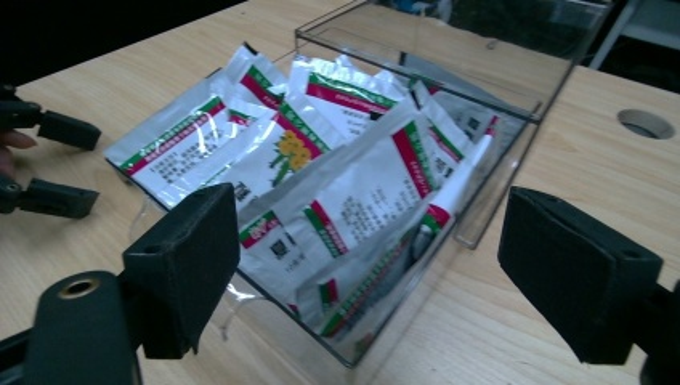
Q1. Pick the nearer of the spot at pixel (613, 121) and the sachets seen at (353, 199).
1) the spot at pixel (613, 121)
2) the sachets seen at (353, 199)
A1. 2) the sachets seen at (353, 199)

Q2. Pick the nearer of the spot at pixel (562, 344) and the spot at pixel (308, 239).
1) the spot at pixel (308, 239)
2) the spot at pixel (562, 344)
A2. 1) the spot at pixel (308, 239)

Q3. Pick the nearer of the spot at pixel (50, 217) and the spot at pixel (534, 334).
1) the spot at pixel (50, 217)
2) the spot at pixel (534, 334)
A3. 2) the spot at pixel (534, 334)

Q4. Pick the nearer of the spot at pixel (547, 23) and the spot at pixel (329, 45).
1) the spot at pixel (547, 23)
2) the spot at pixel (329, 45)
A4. 2) the spot at pixel (329, 45)

